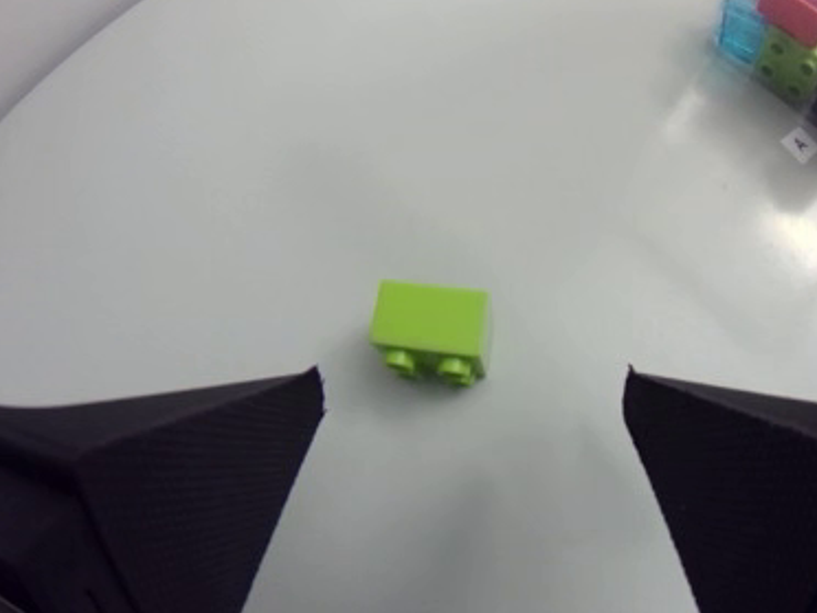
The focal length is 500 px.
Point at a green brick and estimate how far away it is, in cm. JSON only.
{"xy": [431, 335], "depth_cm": 13.5}
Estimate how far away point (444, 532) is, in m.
0.140
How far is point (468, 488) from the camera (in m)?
0.146
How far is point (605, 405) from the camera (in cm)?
15.3
